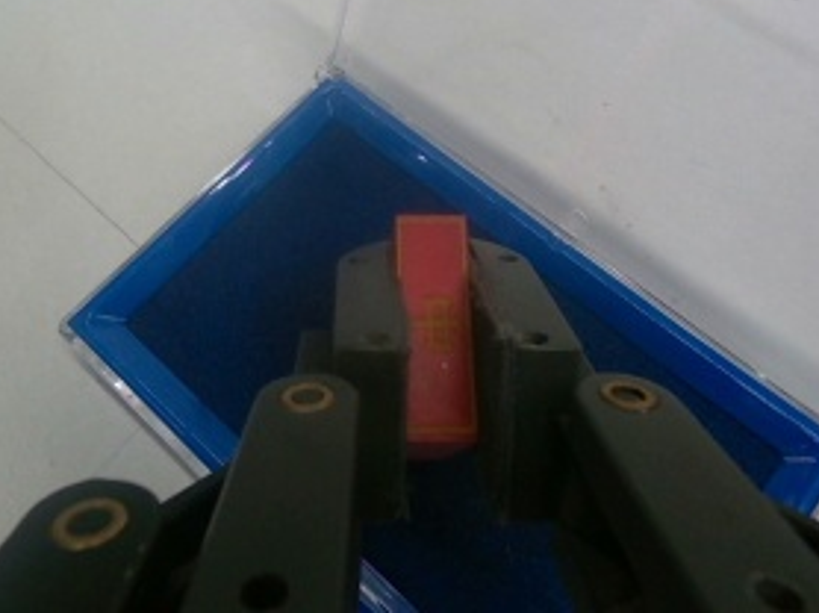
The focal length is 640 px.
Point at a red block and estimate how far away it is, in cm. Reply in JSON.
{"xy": [434, 334], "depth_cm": 9.3}
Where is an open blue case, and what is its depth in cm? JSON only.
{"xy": [234, 272], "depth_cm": 13.7}
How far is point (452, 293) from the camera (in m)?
0.095
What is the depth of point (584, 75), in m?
0.172
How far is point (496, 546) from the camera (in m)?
0.117
